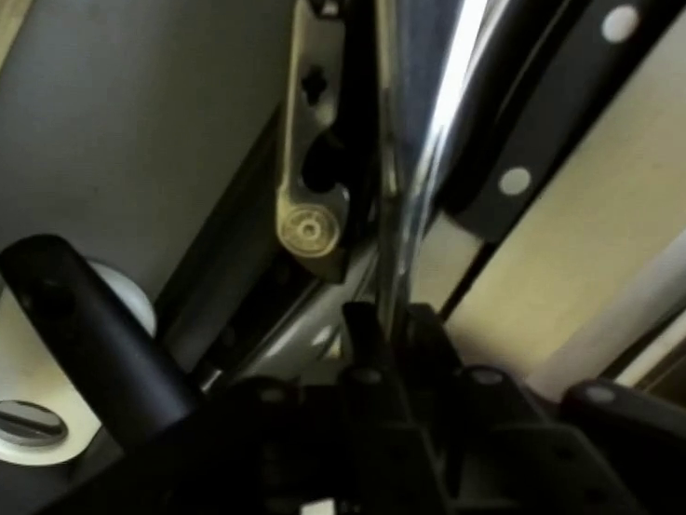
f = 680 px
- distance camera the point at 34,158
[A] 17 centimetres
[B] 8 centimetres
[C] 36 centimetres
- A
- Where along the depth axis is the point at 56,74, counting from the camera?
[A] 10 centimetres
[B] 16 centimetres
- B
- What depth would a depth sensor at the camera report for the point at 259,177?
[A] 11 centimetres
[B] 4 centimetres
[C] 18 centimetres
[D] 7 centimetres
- C
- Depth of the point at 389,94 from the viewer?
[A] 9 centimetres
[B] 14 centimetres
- B
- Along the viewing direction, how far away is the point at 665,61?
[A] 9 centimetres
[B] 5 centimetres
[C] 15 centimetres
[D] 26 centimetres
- C
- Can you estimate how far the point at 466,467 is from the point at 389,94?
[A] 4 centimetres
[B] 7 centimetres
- B
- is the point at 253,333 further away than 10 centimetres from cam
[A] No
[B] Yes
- B
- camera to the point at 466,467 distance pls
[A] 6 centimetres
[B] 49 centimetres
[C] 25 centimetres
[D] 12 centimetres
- D
